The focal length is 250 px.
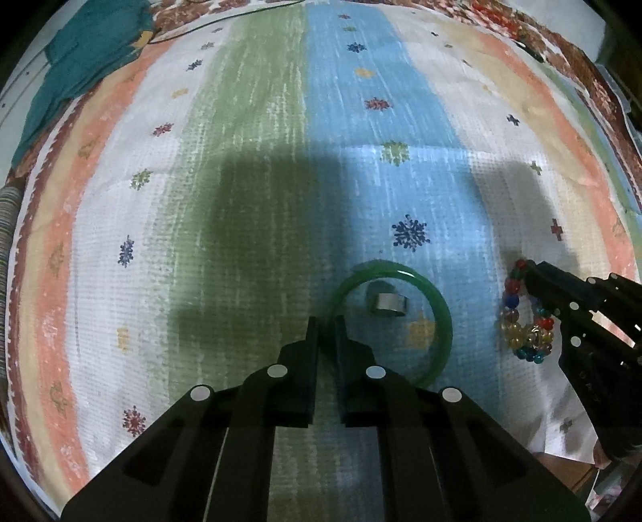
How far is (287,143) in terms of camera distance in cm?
15.2

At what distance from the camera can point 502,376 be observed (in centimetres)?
11.4

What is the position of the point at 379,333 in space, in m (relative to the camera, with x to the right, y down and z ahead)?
(0.028, 0.036, 0.123)

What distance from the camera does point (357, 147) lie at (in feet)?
0.50

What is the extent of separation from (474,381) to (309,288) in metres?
0.11

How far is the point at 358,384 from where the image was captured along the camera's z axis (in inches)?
2.92

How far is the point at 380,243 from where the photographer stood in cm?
13.5

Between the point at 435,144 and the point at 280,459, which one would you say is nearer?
the point at 280,459

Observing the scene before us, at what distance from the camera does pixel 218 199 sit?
0.460 ft

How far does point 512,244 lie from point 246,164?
188 mm

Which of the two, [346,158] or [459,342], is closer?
[459,342]

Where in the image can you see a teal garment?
(80, 68)

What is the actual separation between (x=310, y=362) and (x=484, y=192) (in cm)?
15.6

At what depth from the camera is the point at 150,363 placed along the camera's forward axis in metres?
0.11

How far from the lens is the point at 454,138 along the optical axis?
15.3 cm

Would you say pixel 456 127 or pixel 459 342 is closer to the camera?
pixel 459 342

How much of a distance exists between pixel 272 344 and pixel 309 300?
3.0 cm

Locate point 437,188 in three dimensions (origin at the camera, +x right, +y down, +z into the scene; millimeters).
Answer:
(73, -49, 143)

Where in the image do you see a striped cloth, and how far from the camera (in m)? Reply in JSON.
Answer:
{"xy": [257, 169], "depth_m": 0.147}
